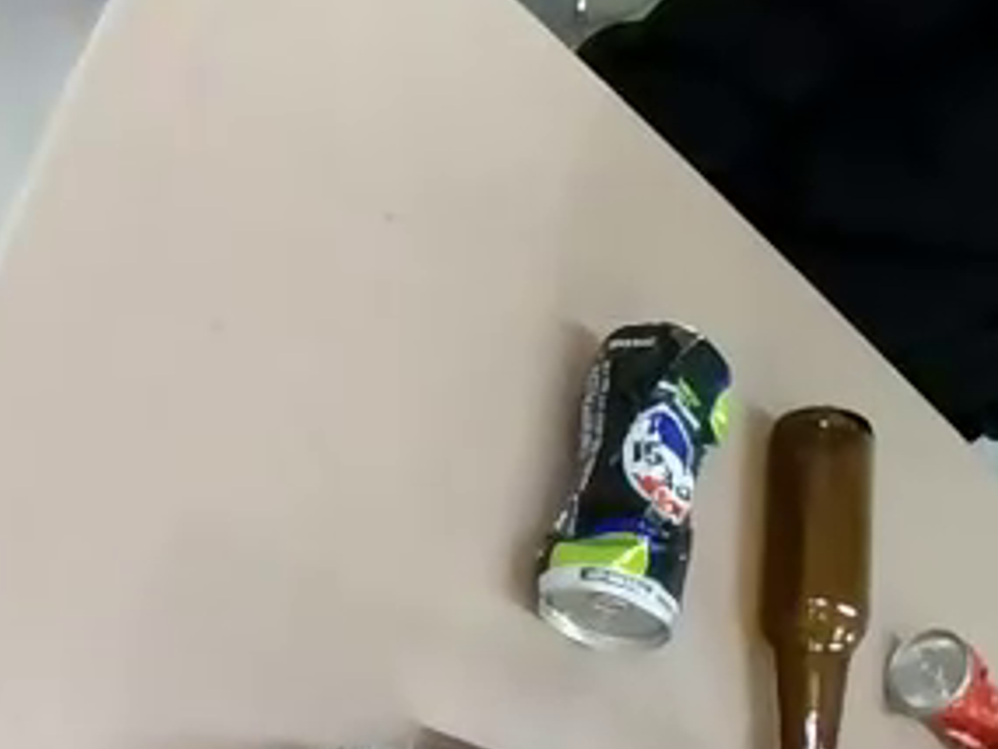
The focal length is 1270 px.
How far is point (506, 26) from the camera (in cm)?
54.7
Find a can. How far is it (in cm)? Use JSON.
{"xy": [660, 390], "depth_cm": 51.2}
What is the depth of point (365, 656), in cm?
43.2
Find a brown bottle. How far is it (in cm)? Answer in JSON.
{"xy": [821, 449], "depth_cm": 62.5}
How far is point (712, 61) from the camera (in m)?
0.79
